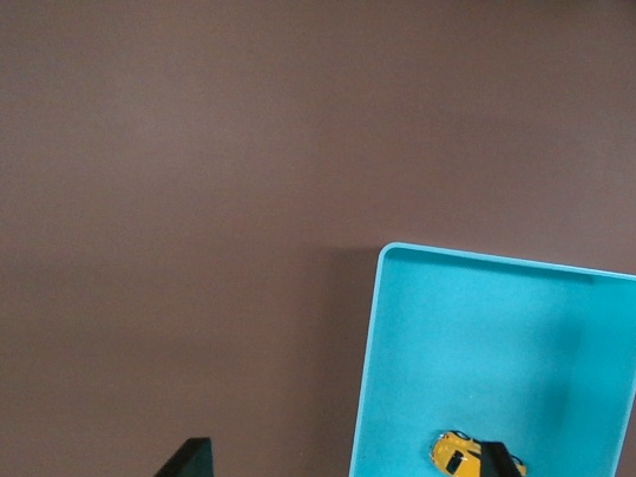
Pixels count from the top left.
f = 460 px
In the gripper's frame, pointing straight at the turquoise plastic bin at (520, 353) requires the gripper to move down.
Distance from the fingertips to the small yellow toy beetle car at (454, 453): 35 centimeters.
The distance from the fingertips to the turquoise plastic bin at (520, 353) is 37 centimeters.
